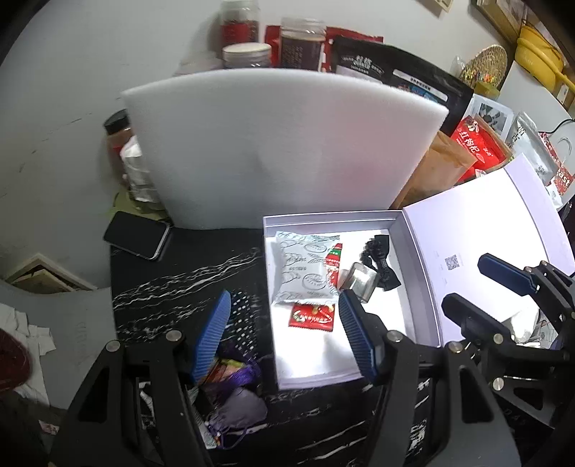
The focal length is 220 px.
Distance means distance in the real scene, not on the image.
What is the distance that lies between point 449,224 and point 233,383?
0.391m

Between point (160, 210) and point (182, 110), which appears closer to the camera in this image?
point (182, 110)

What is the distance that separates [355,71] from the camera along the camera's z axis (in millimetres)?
303

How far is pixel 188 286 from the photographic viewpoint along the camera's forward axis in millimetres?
337

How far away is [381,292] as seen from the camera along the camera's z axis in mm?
347

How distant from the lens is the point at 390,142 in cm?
22.9

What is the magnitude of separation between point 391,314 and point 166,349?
0.357m

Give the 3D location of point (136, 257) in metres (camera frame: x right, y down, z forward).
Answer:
(-0.288, 0.040, 0.356)

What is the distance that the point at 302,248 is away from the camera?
0.321 metres

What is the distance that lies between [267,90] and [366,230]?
0.296 m

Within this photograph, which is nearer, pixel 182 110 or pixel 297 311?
pixel 182 110

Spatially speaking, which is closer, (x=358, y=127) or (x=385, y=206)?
(x=358, y=127)

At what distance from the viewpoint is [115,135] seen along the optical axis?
0.967 ft

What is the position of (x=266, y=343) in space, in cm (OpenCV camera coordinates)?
(-3.0, 15.9, 30.3)

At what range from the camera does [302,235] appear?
341 mm

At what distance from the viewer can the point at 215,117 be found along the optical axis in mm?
211

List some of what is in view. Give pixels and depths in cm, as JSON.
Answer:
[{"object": "white box", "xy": [323, 374], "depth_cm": 28.6}, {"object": "small metal tin", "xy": [359, 282], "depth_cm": 32.4}, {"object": "phone", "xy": [138, 235], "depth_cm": 36.4}, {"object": "red packet", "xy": [311, 316], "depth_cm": 32.3}, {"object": "white foam board", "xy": [280, 151], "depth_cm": 25.3}, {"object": "white snack packet", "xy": [302, 269], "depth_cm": 30.8}]

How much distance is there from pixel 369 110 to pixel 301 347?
0.324m
